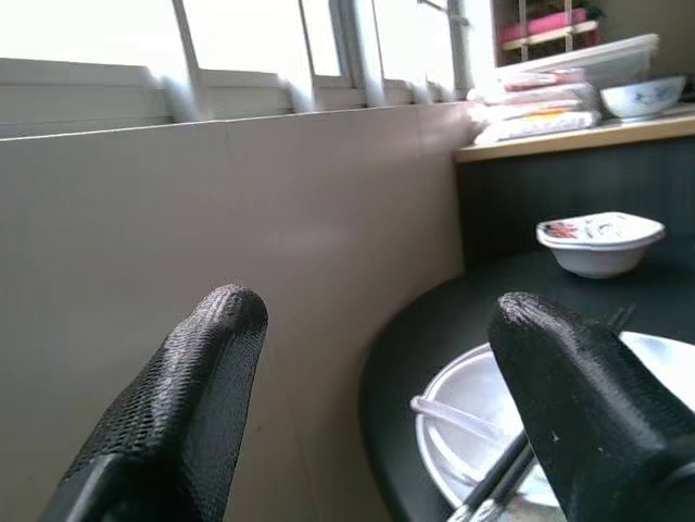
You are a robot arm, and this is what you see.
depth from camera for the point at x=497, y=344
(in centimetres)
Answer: 9.9 centimetres
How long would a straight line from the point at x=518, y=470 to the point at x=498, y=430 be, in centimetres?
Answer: 6.3 centimetres
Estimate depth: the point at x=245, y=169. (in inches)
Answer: 13.6 inches
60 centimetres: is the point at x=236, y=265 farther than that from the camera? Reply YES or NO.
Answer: NO
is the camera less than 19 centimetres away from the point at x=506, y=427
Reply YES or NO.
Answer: NO
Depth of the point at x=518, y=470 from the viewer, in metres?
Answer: 0.201 metres
